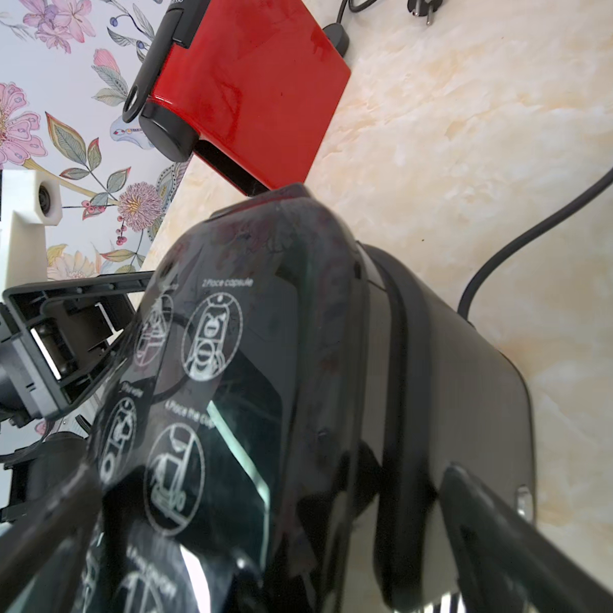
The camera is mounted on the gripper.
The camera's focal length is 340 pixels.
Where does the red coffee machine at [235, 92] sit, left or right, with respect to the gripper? Left
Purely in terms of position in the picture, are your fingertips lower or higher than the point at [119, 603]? Higher
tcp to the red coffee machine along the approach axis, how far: Roughly 0.35 m
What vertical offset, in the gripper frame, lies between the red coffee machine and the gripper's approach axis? 0.10 m up
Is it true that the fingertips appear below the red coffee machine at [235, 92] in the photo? Yes
